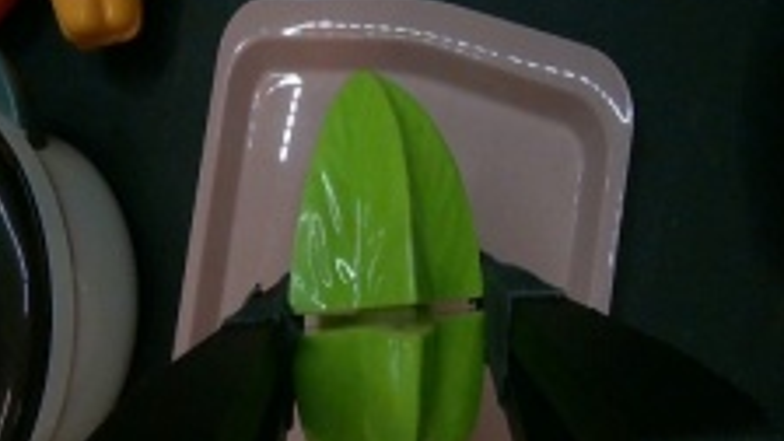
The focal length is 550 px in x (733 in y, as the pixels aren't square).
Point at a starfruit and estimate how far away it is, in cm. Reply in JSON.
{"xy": [379, 253], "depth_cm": 11.3}
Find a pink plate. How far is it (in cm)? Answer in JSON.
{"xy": [547, 166], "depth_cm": 19.2}
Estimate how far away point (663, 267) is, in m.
0.186
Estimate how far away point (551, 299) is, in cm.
11.3
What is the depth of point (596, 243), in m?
0.185
